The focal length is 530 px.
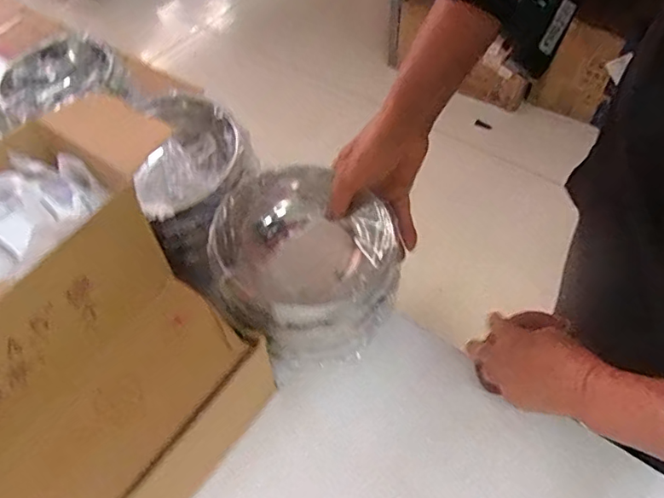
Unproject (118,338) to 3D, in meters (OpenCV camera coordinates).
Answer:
(-0.171, 0.072, 0.420)

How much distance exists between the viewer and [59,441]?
15.05 inches

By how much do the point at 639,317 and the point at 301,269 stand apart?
349 mm

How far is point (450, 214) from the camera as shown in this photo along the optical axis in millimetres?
1565

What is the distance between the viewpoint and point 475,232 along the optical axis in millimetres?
1562

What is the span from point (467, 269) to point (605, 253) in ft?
3.170

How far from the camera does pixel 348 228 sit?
0.494 m

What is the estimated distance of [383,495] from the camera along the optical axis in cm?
48.8

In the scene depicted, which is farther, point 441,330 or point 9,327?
point 441,330

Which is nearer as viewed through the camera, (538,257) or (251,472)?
(251,472)

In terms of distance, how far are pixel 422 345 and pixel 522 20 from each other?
31.3 cm

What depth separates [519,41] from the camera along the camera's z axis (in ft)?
1.360

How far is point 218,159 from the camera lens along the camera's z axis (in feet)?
1.748

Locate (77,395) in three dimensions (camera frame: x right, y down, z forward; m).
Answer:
(-0.192, 0.111, 0.392)

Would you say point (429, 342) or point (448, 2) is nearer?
point (448, 2)

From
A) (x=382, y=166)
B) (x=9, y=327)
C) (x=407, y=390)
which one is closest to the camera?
(x=9, y=327)

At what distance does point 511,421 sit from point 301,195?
29.3cm

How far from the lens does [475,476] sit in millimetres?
491

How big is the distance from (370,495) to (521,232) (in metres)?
1.218

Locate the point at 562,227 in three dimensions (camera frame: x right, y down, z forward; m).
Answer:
(0.651, -0.059, 1.531)

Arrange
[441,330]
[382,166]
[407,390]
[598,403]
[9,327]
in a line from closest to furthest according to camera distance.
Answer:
1. [9,327]
2. [598,403]
3. [382,166]
4. [407,390]
5. [441,330]

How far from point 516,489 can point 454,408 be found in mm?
85

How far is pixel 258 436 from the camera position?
1.684 ft
